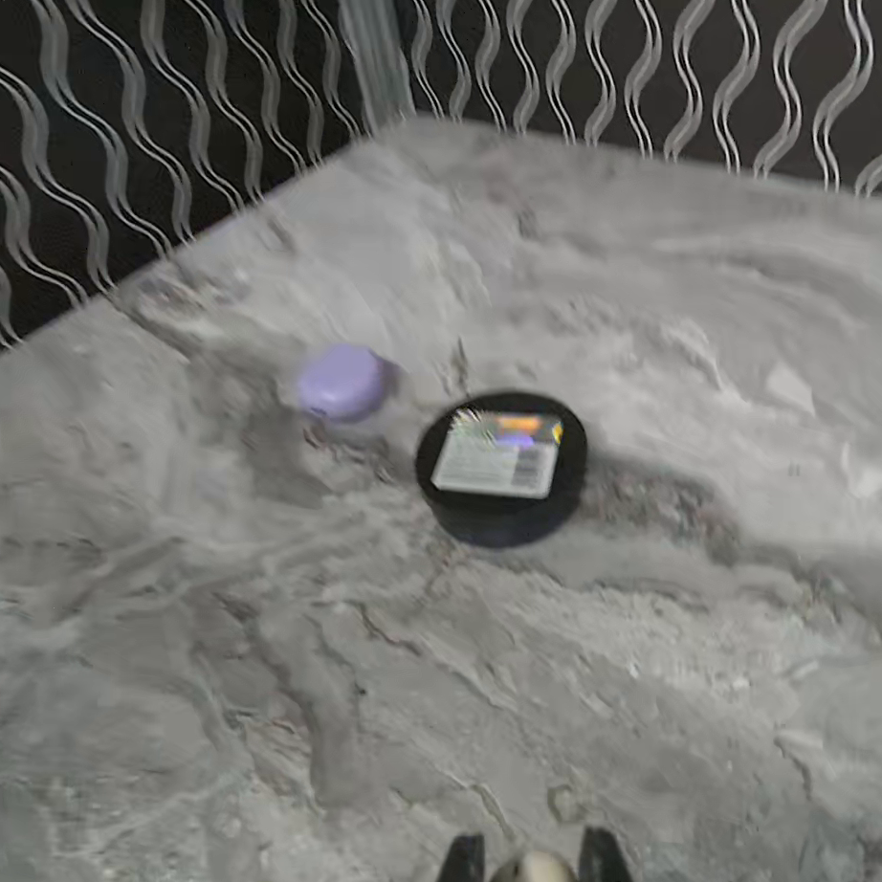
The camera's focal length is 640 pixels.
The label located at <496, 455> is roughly 5.5 centimeters across.
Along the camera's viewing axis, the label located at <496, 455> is 30.2 centimeters out.
